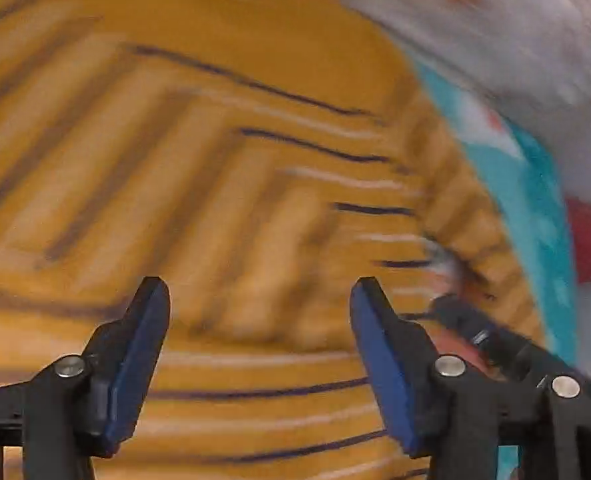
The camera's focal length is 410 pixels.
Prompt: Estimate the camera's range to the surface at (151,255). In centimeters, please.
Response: 21.0 cm

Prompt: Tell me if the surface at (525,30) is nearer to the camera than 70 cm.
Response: Yes

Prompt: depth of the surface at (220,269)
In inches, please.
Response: 9.2 in

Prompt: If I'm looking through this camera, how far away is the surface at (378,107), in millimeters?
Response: 352 mm

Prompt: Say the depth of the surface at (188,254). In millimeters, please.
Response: 224 mm

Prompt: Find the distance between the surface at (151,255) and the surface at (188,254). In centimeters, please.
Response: 2.2 cm

